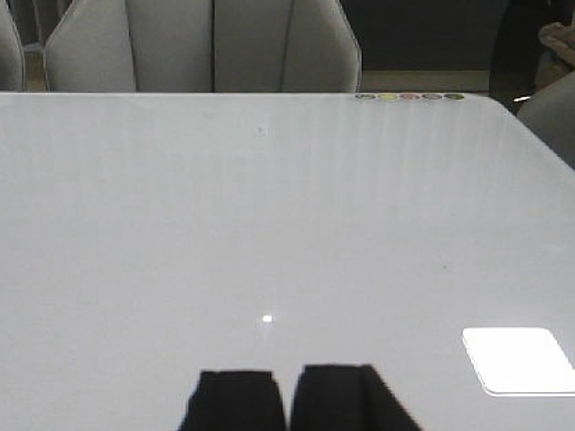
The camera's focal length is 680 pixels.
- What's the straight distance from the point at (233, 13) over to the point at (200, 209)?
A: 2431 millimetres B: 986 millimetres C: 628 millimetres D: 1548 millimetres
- C: 628 millimetres
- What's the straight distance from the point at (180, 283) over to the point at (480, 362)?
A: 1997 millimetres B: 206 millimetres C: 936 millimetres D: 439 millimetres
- B: 206 millimetres
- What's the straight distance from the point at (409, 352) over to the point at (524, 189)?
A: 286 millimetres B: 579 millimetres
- A: 286 millimetres
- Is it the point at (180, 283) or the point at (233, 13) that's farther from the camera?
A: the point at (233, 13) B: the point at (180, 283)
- A: the point at (233, 13)
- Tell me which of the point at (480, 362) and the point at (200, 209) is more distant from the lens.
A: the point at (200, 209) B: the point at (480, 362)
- A: the point at (200, 209)
